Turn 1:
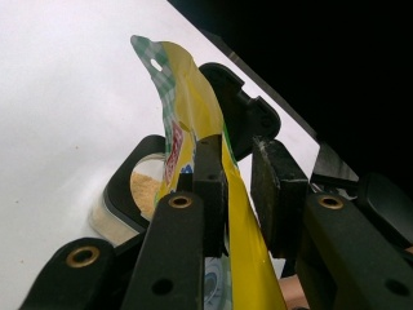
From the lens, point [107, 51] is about 34.2 cm away.
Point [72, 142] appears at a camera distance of 27.6 cm.
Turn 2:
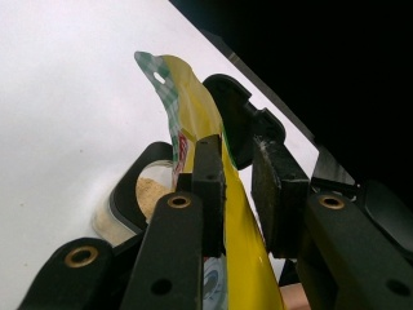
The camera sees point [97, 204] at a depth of 26.6 cm.
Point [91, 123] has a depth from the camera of 29.5 cm.
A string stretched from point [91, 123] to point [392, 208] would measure 43.0 cm.
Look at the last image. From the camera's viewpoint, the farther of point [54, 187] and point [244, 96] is point [54, 187].
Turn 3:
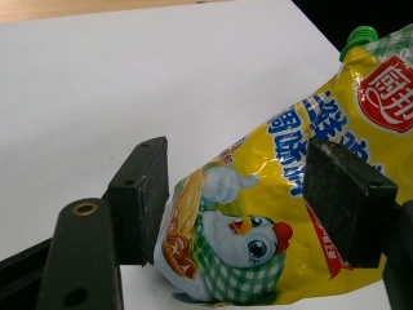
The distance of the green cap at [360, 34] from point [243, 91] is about 19.8 cm.
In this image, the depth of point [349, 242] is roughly 7.5 cm.
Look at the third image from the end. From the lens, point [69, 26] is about 32.8 cm away.
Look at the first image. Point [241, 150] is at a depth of 21.7 cm.
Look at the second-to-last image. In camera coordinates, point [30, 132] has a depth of 25.9 cm.
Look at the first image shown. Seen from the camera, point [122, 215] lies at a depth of 19.5 cm.
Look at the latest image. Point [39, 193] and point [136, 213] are 15.8 cm apart.
